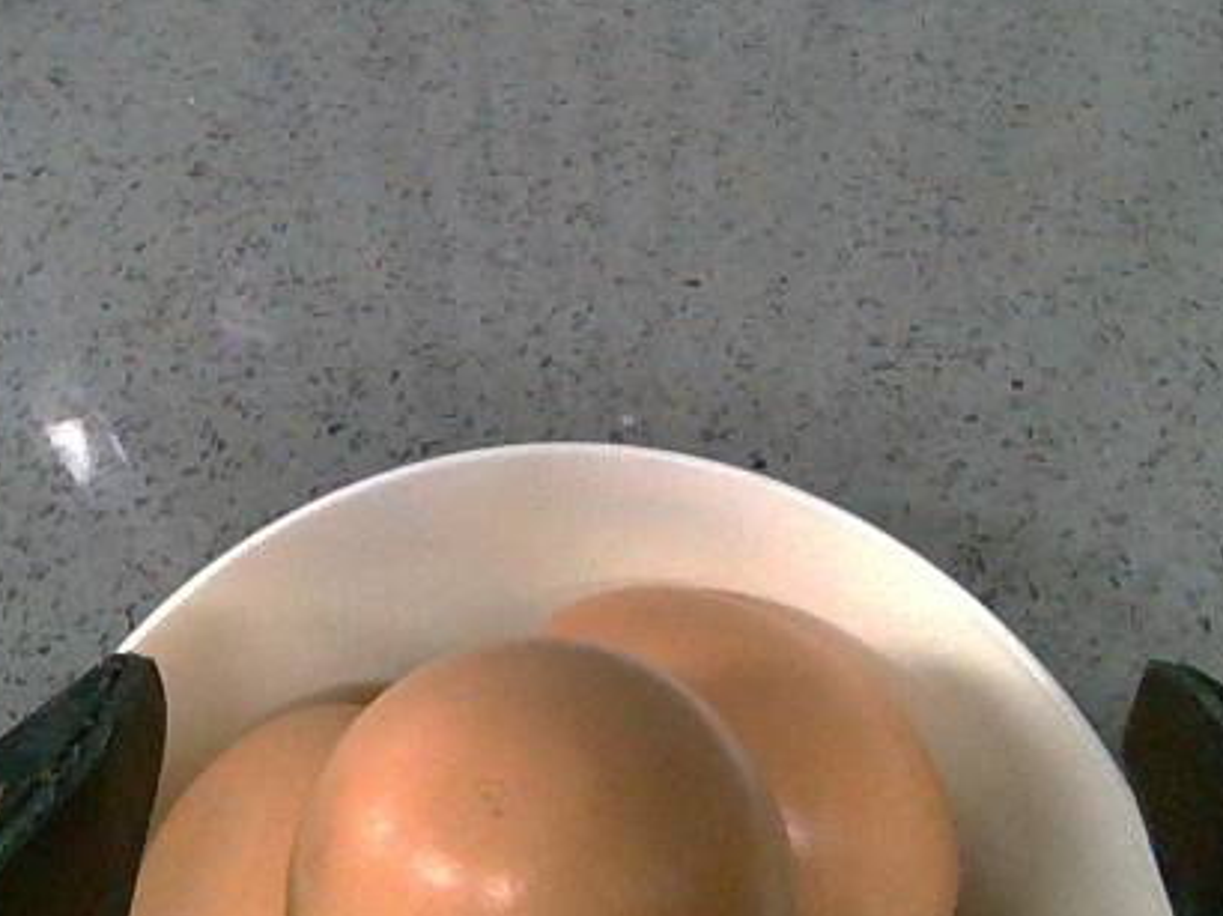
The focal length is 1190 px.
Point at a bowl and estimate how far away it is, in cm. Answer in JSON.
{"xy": [365, 556], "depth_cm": 14.4}
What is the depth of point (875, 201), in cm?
24.1
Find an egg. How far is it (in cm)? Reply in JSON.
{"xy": [544, 878], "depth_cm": 7.8}
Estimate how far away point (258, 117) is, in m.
0.26
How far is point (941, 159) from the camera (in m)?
0.25
